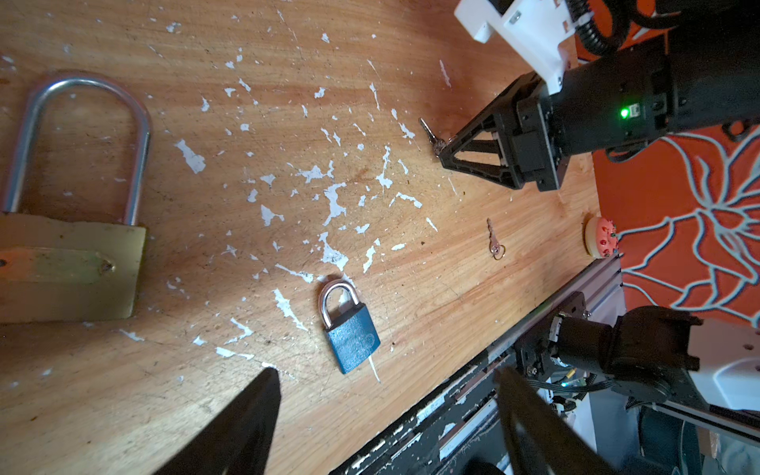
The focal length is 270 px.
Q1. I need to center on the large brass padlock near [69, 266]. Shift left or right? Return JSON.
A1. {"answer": "left"}

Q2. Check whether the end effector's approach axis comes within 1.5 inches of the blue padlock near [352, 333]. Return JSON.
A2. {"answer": false}

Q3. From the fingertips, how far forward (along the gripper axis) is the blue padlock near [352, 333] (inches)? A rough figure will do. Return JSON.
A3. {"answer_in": 3}

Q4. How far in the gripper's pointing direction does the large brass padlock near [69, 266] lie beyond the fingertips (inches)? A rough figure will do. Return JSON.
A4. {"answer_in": 2}

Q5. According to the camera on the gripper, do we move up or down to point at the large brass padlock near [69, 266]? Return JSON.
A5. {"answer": "up"}

